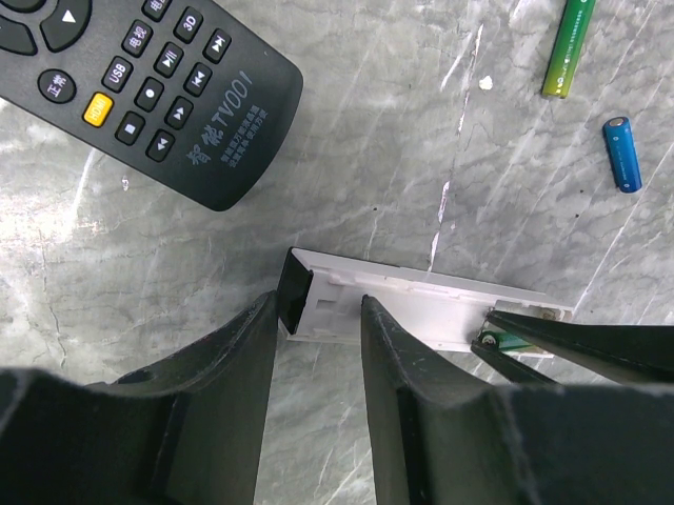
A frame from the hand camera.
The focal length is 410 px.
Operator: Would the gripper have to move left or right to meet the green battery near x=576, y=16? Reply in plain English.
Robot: For alignment with the green battery near x=576, y=16, the direction of travel is right.
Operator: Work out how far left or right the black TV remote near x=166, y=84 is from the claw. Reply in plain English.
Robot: Taken left-right from the claw, the black TV remote near x=166, y=84 is located 0.037m left.
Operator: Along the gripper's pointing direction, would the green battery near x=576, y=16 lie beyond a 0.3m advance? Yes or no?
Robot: No
